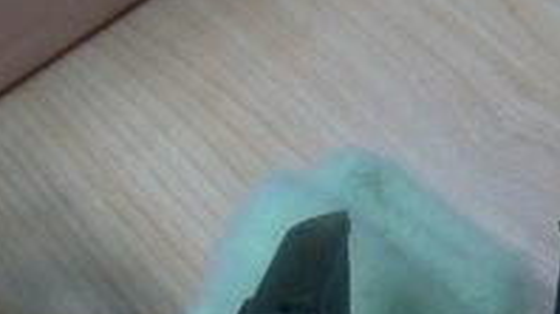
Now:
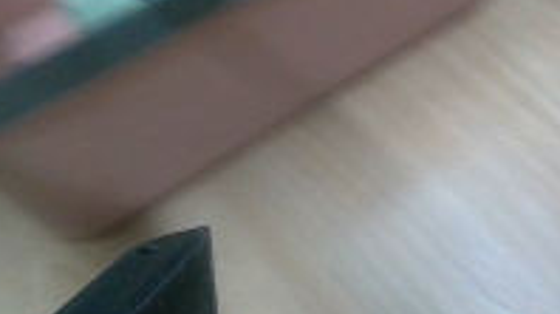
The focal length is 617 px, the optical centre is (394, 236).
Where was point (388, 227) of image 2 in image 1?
[219, 120]
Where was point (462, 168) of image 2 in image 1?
[305, 48]
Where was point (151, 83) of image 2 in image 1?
out of view
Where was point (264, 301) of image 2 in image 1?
[73, 215]
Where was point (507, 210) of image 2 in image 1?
[354, 88]
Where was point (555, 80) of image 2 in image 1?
out of view
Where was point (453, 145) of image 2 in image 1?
[296, 26]
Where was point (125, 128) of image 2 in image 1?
out of view
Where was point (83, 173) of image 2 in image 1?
out of view
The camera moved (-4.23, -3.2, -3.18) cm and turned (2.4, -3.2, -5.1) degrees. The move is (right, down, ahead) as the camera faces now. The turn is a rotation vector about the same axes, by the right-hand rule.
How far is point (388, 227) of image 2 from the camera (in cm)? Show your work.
Same point in image 1: (219, 120)
Lens distortion: small
Without the rotation = (219, 120) rotated by (-2.4, 3.2, 5.1) degrees = (266, 135)
Disparity in x = 266 − 388 = -122 px
Pixels from centre = 266 − 394 = -128 px
Depth = (focal length × move right − pixels from centre × move ahead) / disparity = (617 × (-4.23) − (-128) × (-3.18)) / (-122) = (-2609.91 − 407.04) / (-122) = -3016.95 / (-122) = 24.7 cm
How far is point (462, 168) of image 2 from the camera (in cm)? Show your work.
Same point in image 1: (305, 48)
Lens distortion: small
Without the rotation = (305, 48) rotated by (-2.4, 3.2, 5.1) degrees = (356, 71)
Disparity in x = 356 − 462 = -106 px
Pixels from centre = 356 − 394 = -38 px
Depth = (focal length × move right − pixels from centre × move ahead) / disparity = (617 × (-4.23) − (-38) × (-3.18)) / (-106) = (-2609.91 − 120.84) / (-106) = -2730.75 / (-106) = 25.8 cm
